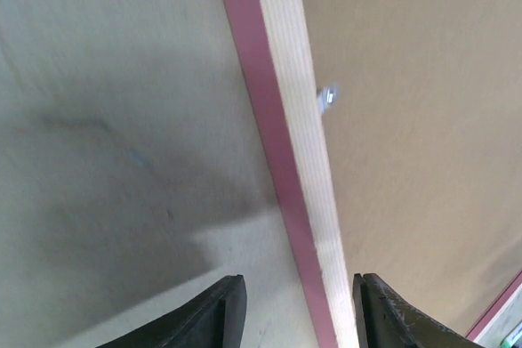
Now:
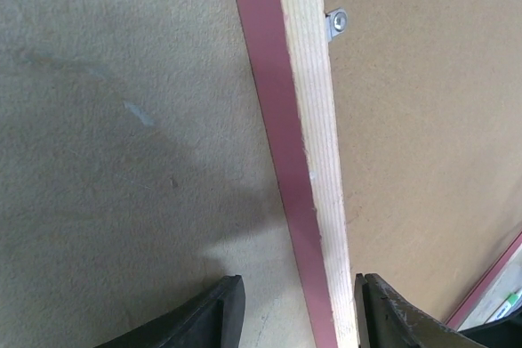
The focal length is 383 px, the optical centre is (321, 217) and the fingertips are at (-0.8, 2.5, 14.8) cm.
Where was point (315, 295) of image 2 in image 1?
[317, 305]
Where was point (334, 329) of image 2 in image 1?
[333, 342]
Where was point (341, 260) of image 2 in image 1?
[335, 257]
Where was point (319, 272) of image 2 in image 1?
[319, 279]
